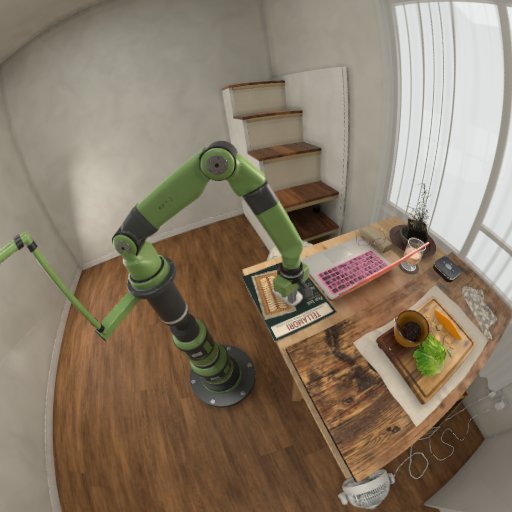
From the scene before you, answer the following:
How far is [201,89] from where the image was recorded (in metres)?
1.67

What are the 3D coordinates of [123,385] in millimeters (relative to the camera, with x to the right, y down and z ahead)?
(-948, 926, 1188)

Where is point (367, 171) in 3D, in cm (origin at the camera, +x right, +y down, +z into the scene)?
(72.9, -55.2, 124.3)

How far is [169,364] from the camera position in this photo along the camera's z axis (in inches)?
52.00

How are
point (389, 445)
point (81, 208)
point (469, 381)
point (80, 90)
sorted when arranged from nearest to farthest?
point (389, 445) < point (469, 381) < point (80, 90) < point (81, 208)

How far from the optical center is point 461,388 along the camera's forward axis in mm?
351

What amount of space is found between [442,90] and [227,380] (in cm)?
260.2

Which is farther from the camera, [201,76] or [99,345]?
[201,76]

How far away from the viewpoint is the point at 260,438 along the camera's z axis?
0.92 metres

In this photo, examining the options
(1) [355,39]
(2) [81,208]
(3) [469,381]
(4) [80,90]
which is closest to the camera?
(3) [469,381]

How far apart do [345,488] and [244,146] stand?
2345 millimetres

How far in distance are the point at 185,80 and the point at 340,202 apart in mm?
1834

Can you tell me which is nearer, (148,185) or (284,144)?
(284,144)

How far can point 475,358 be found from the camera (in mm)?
393

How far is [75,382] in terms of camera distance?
1163mm

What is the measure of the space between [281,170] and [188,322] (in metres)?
1.31

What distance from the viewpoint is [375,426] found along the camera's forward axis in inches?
14.53

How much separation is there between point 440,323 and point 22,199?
3167mm

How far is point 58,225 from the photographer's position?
1847 millimetres

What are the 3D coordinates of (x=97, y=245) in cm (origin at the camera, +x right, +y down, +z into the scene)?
(-193.6, -12.8, 221.2)

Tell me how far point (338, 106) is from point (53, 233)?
3090 mm

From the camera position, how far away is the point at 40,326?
124.7 centimetres

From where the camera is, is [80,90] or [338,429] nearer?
[338,429]
